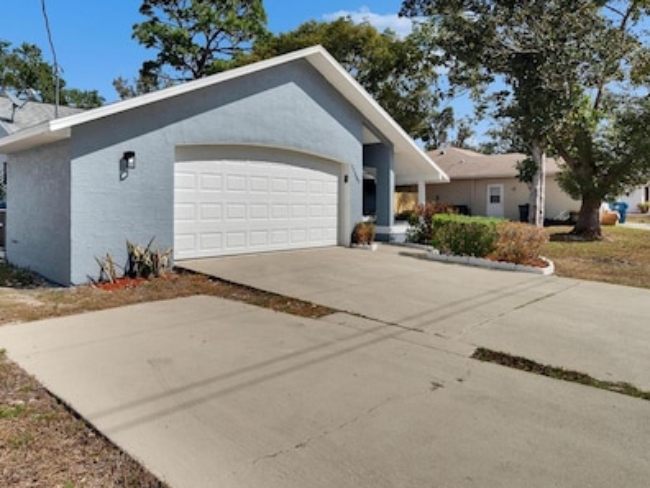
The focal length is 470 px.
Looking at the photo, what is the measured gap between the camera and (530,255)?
11266 mm

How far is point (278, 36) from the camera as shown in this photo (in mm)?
25042

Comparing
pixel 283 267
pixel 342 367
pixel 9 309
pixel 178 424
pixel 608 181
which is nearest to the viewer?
pixel 178 424

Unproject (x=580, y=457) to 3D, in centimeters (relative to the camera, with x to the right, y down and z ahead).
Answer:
(153, 130, 334)

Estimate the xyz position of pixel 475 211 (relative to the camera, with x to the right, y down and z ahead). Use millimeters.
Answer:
(8171, -1981, 28113)

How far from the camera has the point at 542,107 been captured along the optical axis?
1529 centimetres

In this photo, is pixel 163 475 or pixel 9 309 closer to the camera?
pixel 163 475

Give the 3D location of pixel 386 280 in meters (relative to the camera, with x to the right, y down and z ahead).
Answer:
(1.03, 0.62, 8.89)

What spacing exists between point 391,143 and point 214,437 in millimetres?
12350

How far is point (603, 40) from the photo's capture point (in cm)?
1543

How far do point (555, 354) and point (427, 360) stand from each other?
4.63ft

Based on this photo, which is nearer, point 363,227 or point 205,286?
point 205,286

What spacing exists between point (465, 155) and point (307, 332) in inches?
1102

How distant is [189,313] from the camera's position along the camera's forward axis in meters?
6.37

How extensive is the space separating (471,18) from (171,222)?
40.2 ft

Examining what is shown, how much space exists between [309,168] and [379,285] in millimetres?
4715

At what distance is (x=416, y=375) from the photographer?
4.55 meters

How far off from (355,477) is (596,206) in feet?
60.9

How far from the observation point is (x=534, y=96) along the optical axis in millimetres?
15275

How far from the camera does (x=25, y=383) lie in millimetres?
3859

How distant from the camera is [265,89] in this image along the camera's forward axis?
34.3 feet

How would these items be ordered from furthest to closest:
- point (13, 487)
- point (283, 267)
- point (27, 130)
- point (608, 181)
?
point (608, 181)
point (283, 267)
point (27, 130)
point (13, 487)

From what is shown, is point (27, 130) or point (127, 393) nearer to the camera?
point (127, 393)
